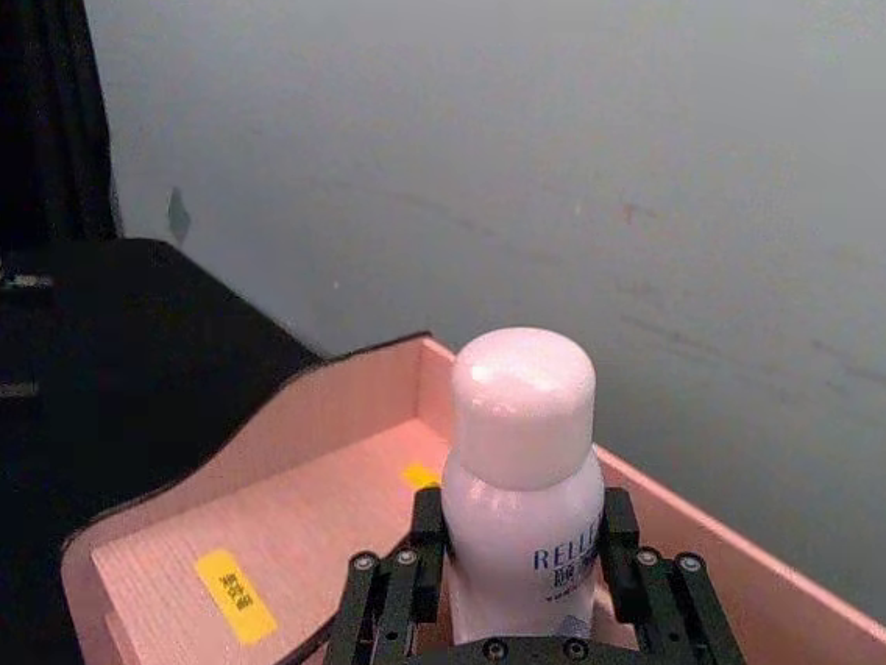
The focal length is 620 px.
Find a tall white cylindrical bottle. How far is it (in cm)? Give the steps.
Location: (521, 520)
Edges: (441, 487), (602, 481)
Size in the image = sqrt((602 - 441)**2 + (487 - 481)**2) = 161 px
True size ~ 3.7 cm
Depth = focal length * true size / size in the image = 620 * 3.7 / 161 = 14.2 cm
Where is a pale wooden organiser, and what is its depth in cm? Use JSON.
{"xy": [311, 411], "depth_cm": 31.0}
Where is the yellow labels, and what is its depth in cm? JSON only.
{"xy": [234, 595], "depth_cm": 24.4}
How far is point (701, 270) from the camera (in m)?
0.305
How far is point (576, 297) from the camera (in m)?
0.364
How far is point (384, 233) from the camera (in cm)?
47.6
